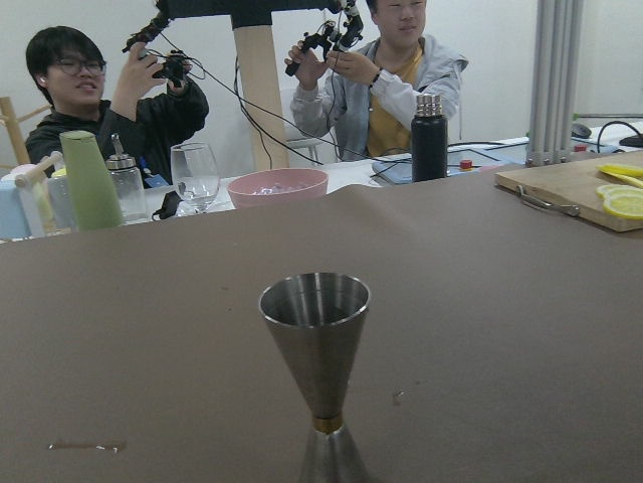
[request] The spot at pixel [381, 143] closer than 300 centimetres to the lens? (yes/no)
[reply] yes
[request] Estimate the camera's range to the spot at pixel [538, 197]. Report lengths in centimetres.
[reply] 63.6
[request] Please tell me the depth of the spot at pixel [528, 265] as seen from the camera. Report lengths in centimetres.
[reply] 46.2
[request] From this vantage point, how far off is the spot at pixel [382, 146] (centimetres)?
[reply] 165.9
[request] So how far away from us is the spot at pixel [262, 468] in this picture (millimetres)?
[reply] 261
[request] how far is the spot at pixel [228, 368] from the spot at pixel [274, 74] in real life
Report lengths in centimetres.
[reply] 104.8
